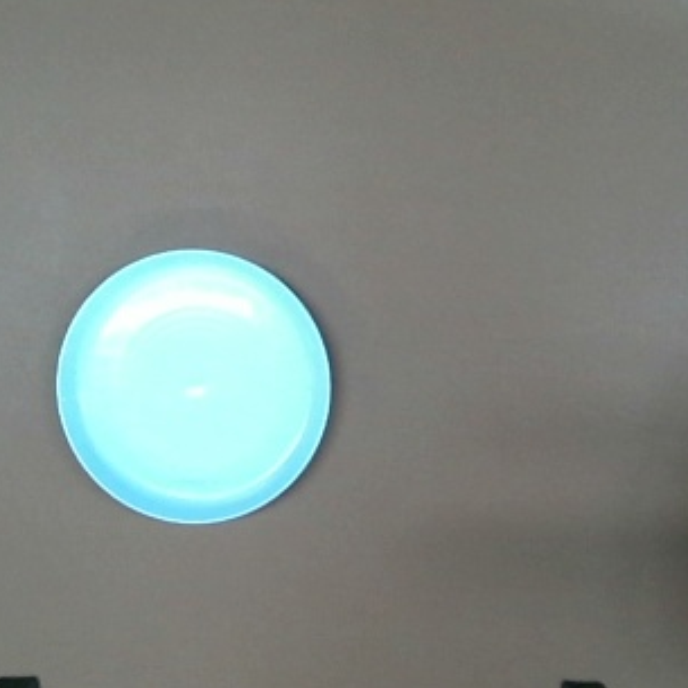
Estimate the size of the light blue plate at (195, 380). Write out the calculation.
Actual span ≈ 18.6 cm
Edges: (57, 386), (330, 386)
Span in pixels = 330 − 57 = 273 px
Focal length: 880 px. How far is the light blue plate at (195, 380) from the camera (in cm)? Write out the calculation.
Distance = focal length × actual span / span in pixels = 880 × 18.6 / 273 = 60.0 cm
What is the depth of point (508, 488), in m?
0.61
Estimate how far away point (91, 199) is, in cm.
60.1
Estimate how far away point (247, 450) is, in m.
0.61
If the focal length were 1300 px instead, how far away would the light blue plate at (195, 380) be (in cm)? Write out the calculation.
Distance = focal length × actual span / span in pixels = 1300 × 18.6 / 273 = 88.6 cm
